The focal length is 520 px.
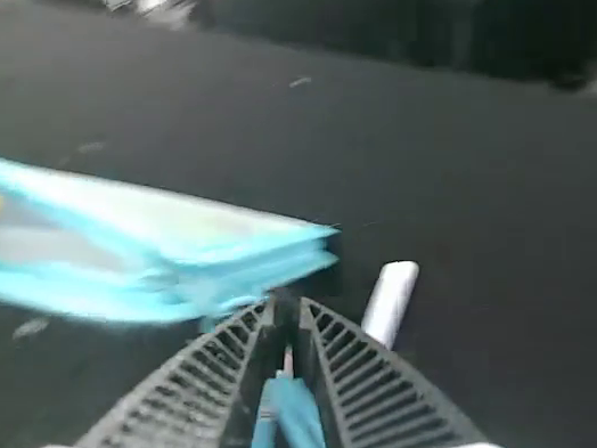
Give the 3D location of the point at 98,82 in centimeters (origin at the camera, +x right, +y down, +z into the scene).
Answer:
(-17.9, -12.7, 47.1)

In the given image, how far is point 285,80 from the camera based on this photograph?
0.436m

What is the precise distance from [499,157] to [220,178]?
7.71 inches

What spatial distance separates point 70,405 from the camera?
0.284 metres

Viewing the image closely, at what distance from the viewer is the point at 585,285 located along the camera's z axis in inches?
11.27

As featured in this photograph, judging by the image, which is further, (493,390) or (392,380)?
(493,390)

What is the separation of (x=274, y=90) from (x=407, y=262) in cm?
20.2

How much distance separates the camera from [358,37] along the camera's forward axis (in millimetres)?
760

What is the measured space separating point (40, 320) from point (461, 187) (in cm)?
27.8

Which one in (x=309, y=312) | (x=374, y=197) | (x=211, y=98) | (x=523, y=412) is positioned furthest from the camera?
(x=211, y=98)

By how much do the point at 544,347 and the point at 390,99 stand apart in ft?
0.715

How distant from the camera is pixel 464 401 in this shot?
0.259 metres

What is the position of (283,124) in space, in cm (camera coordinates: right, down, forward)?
(-1.2, -7.7, 40.2)

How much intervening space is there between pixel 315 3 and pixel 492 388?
0.588m

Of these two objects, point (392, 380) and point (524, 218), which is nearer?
point (392, 380)

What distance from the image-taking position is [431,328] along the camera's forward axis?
0.284 metres

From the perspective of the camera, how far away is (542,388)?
257mm

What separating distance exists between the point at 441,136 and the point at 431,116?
0.023m

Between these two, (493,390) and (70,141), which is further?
(70,141)

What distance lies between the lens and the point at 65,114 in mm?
447

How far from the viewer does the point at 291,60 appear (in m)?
0.453

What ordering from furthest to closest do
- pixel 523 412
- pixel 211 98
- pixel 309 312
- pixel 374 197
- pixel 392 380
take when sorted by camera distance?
pixel 211 98, pixel 374 197, pixel 523 412, pixel 309 312, pixel 392 380

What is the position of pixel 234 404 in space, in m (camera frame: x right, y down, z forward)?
(-0.012, 0.033, 0.095)
